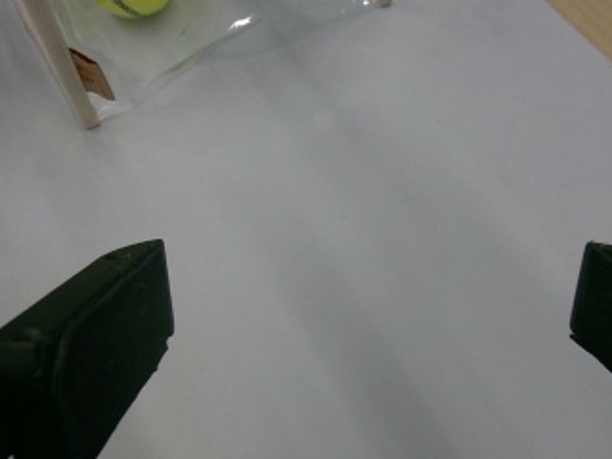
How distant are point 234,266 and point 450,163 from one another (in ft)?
0.491

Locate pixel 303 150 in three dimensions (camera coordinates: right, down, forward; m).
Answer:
(-0.001, -0.051, 0.269)

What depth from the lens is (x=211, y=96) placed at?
0.288m

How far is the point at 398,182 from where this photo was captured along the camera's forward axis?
0.846ft

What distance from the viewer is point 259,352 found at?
0.223 metres

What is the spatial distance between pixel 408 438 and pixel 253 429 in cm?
7.8

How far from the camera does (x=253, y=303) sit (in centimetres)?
23.3

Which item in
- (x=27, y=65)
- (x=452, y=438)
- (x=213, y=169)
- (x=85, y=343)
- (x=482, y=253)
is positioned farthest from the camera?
(x=27, y=65)

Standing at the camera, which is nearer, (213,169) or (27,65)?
(213,169)

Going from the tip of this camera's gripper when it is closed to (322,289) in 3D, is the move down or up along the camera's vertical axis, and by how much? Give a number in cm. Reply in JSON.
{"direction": "down", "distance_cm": 2.8}

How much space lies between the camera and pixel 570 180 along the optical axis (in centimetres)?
25.4

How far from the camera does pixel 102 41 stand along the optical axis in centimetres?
30.9

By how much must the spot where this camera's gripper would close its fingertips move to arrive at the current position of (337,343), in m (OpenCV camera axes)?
(0.000, 0.055, 0.112)

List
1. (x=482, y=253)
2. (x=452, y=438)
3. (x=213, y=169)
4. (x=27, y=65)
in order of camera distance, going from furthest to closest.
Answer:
(x=27, y=65) > (x=213, y=169) > (x=482, y=253) > (x=452, y=438)

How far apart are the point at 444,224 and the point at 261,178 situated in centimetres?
11.6

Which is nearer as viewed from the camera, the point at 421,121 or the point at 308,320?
the point at 308,320

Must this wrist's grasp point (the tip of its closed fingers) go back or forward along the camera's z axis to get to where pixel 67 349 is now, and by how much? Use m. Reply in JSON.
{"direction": "back", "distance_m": 0.052}

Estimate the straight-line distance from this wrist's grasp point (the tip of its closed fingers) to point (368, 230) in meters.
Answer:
0.137

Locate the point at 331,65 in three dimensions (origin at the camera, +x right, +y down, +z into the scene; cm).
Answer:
(1.9, -11.6, 29.4)

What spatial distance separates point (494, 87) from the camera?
0.283 metres

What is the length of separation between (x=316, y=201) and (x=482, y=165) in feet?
0.361

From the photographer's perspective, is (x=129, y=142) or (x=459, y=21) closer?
(x=129, y=142)

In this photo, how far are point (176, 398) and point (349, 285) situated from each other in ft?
0.350

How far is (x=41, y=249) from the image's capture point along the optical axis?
0.250 metres

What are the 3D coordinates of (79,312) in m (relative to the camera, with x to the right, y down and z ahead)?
(-0.033, 0.012, 0.064)

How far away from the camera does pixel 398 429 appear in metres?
0.206

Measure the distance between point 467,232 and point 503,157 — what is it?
0.061 meters
